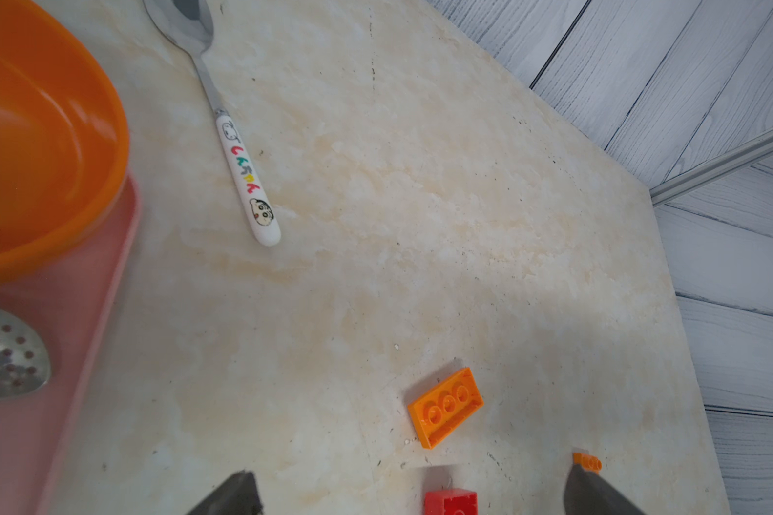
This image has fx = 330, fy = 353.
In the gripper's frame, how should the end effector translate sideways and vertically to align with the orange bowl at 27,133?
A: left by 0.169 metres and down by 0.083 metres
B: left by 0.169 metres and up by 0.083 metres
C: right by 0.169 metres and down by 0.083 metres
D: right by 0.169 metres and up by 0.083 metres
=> B
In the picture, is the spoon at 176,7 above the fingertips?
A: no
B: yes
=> B
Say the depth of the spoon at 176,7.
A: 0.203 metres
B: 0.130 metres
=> A
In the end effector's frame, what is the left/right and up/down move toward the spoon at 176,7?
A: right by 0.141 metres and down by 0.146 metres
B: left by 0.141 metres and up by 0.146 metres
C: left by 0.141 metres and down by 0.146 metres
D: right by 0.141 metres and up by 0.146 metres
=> B
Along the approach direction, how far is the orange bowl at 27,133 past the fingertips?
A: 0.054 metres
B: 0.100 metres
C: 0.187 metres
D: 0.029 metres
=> B
